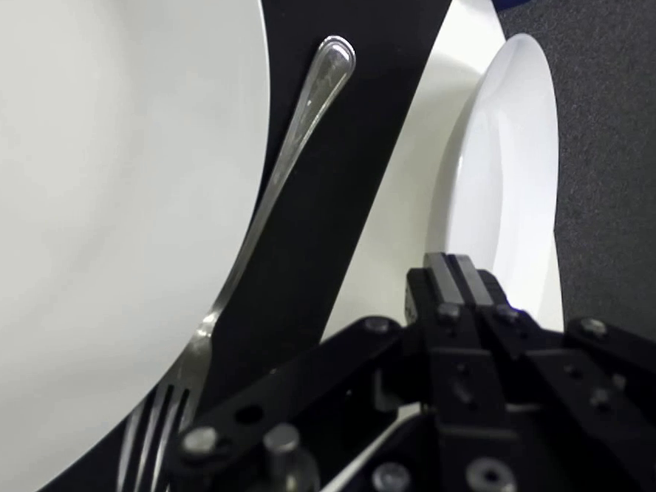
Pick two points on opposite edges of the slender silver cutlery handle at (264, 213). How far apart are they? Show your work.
Real size ≈ 13.0 cm
Opposite edges: (208, 335), (345, 39)
Size in the image = sqrt((345 - 208)^2 + (335 - 39)^2) = 326 px
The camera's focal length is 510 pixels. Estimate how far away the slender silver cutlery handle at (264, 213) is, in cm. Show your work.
Depth = focal length * real size / size in the image = 510 * 13.0 / 326 = 20.3 cm
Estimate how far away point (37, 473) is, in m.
0.145
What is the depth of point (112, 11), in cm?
14.6
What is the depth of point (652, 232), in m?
2.431
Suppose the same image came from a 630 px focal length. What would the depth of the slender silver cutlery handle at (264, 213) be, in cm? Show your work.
Depth = focal length * real size / size in the image = 630 * 13.0 / 326 = 25.1 cm
